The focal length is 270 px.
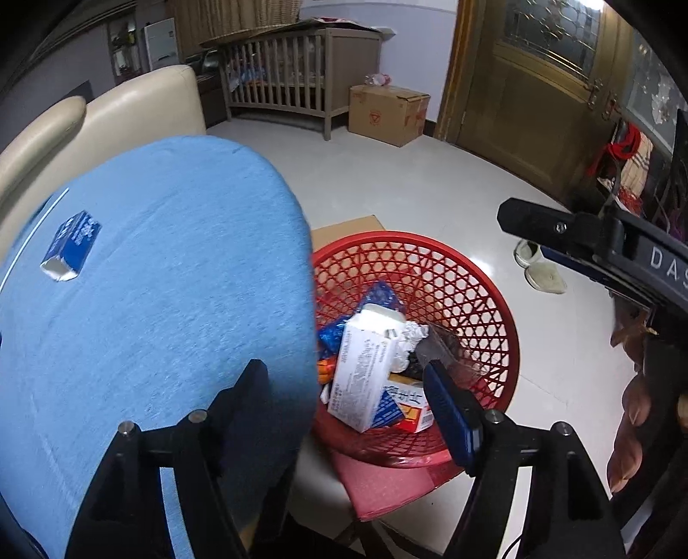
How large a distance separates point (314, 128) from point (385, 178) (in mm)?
858

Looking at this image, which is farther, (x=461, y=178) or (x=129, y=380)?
(x=461, y=178)

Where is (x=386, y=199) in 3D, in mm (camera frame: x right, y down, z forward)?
(214, -474, 1246)

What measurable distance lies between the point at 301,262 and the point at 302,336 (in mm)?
63

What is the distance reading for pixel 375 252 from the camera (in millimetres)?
304

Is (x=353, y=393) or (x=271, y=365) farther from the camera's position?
(x=353, y=393)

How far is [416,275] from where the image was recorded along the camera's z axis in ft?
1.054

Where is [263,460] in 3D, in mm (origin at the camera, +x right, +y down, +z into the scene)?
(-45, 93, 123)

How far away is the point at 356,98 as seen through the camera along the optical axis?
4.795 ft

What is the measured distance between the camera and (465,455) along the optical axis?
64 millimetres

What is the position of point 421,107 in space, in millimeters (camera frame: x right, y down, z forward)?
(574, -1383, 1532)

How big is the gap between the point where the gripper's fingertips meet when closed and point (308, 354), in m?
0.040

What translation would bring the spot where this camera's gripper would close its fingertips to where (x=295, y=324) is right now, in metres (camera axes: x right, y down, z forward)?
(-0.032, -0.016, 0.042)

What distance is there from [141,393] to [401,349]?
251 millimetres

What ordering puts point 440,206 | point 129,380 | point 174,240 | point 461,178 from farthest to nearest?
point 461,178, point 440,206, point 174,240, point 129,380

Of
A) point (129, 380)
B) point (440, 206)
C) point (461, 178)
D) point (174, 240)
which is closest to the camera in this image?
point (129, 380)

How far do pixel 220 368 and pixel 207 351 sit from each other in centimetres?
1.6

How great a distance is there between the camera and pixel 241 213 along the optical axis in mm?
236

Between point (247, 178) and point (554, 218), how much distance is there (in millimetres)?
294

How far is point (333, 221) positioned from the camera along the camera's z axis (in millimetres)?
1136

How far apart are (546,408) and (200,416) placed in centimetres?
105.1

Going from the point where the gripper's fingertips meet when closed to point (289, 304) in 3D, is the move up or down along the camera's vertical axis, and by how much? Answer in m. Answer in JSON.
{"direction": "up", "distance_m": 0.028}

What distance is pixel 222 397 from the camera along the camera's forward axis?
0.271 ft

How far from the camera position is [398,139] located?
1.574 meters

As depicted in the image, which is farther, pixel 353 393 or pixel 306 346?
pixel 353 393

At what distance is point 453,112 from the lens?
60.41 inches

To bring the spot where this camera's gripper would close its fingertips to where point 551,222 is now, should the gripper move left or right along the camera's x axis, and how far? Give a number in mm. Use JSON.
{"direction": "right", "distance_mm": 97}
